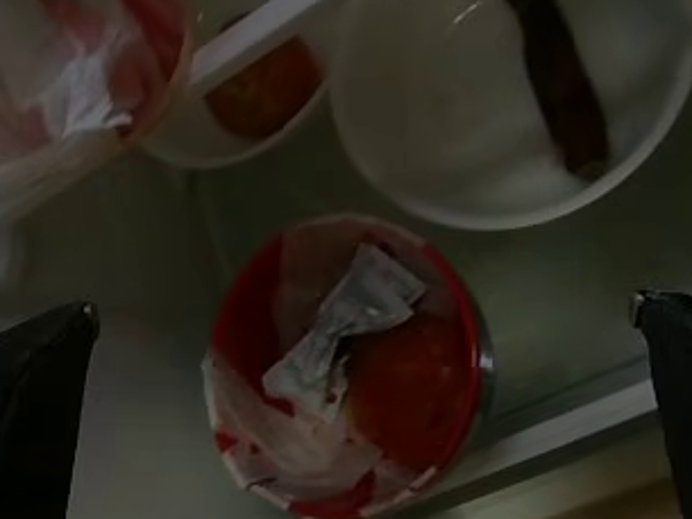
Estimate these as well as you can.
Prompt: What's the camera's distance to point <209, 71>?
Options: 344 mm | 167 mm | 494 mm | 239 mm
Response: 239 mm

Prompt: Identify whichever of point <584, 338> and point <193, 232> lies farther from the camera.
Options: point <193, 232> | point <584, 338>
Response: point <193, 232>

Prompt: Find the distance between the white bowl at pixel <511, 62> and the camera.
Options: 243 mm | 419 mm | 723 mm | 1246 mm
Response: 419 mm

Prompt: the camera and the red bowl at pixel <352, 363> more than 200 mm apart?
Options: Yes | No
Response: Yes

